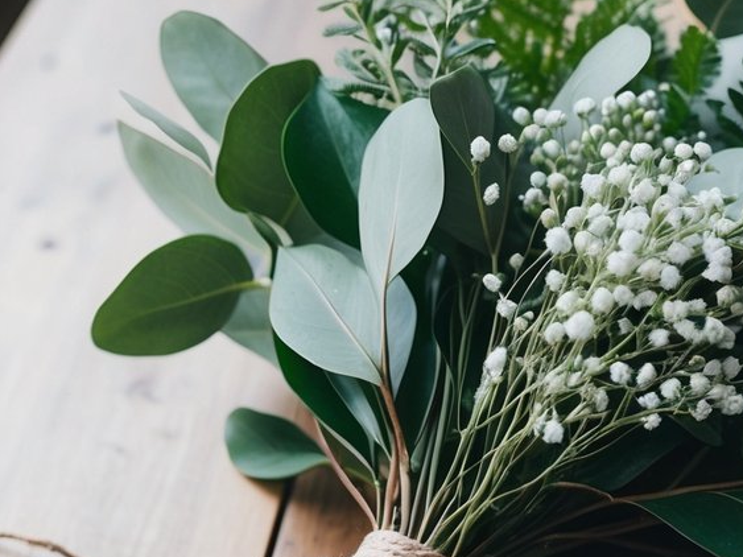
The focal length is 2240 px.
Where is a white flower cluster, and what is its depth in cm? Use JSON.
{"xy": [628, 281], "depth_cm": 72.9}
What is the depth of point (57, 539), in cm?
83.6
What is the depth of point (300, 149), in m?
0.795
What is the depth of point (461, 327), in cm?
80.8
